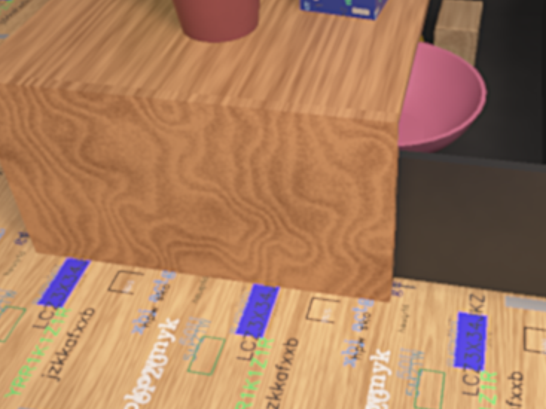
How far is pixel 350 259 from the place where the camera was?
53.8 centimetres

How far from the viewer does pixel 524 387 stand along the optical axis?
492 mm

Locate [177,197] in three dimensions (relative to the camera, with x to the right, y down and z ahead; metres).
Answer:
(-0.068, -0.005, 0.542)

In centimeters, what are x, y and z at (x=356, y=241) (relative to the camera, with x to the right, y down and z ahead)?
(5.9, 2.6, 52.4)

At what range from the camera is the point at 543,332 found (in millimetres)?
524

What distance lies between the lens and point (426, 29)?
843mm

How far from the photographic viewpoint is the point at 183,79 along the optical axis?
1.652ft

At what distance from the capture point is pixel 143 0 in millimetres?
598

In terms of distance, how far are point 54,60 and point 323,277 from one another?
0.811ft

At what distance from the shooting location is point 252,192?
1.705 feet

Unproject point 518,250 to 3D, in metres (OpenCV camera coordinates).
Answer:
(0.172, 0.032, 0.512)

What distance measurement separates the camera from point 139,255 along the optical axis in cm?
59.7

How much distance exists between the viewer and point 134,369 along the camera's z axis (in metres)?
0.532
